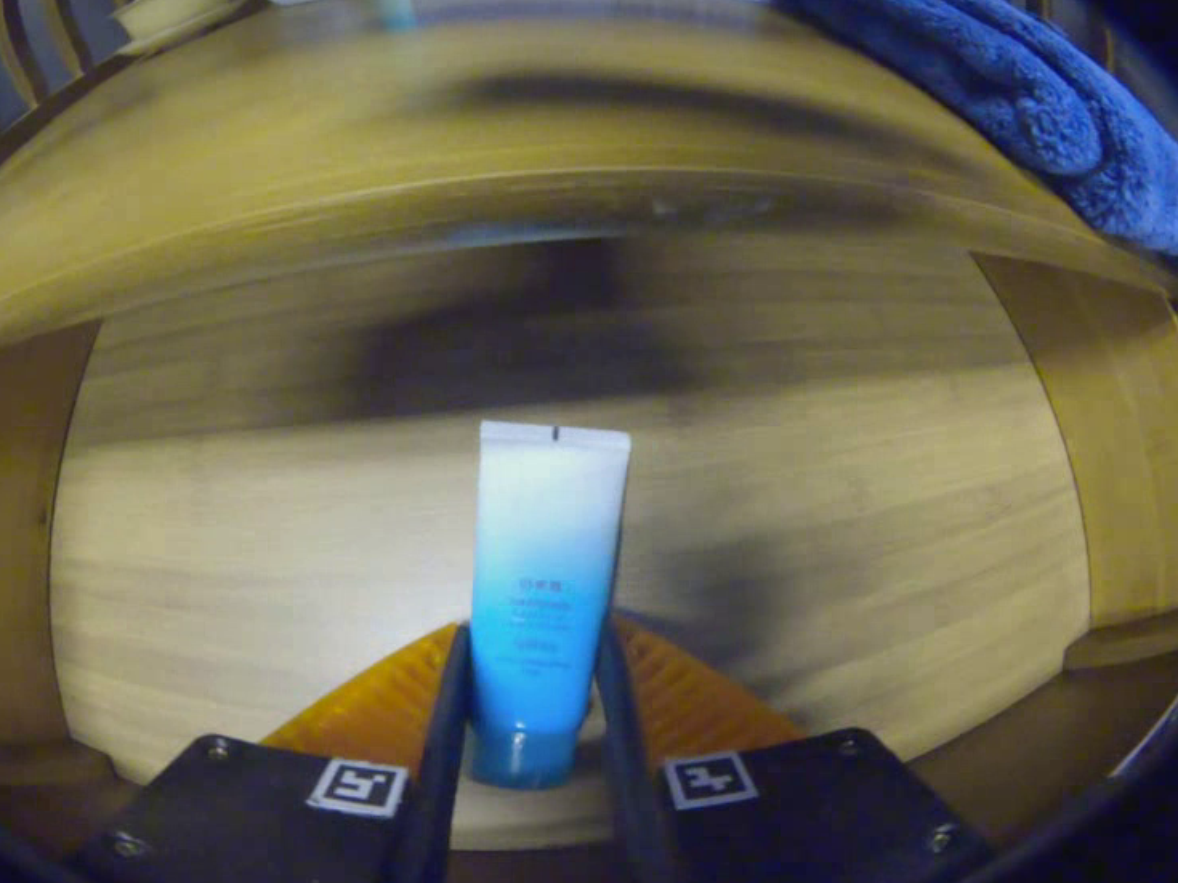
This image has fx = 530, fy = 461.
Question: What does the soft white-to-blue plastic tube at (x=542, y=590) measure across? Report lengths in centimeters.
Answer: approximately 3.4cm

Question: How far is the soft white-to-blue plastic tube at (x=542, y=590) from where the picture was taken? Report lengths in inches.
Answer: approximately 4.8in

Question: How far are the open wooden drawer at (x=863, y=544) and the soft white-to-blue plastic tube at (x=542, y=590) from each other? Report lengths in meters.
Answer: approximately 0.114m

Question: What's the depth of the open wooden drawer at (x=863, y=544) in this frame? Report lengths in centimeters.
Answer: approximately 15.2cm

